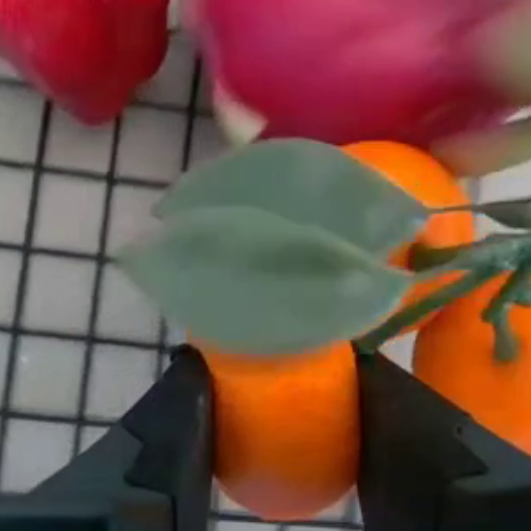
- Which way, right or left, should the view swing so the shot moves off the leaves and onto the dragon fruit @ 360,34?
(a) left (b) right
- b
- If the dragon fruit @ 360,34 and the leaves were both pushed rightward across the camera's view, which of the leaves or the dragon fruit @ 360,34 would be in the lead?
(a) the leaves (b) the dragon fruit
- b
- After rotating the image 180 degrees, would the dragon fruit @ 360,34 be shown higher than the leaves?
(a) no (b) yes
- a
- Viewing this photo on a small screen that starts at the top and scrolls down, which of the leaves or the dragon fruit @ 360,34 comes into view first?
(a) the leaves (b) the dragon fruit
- b
